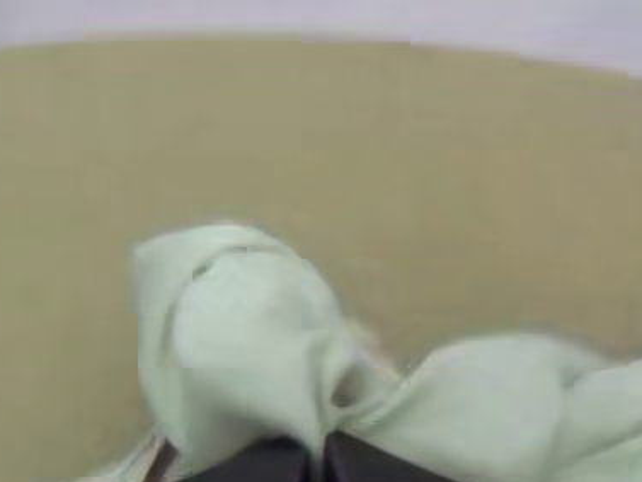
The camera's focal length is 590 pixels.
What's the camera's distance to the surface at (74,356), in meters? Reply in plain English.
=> The distance between the lens and the surface at (74,356) is 0.245 m.
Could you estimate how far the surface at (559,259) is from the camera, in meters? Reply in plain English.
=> Measured from the camera, the surface at (559,259) is 0.352 m away.
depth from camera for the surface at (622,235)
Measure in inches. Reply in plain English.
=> The distance between the lens and the surface at (622,235) is 15.1 in.
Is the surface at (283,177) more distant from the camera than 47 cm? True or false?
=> False.
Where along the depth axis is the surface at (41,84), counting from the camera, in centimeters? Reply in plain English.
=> Measured from the camera, the surface at (41,84) is 33.7 cm away.
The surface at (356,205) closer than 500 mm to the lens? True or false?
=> True.
